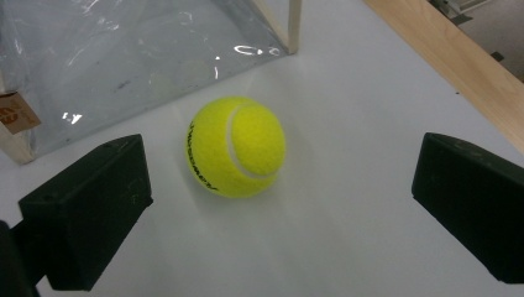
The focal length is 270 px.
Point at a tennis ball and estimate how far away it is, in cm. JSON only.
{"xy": [235, 144], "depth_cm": 15.2}
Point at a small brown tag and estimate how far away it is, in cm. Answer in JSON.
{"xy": [19, 119], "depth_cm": 18.1}
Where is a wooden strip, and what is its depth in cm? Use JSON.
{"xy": [482, 81], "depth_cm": 28.7}
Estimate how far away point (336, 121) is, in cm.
23.4
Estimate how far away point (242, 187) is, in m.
0.16
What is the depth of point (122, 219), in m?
0.07
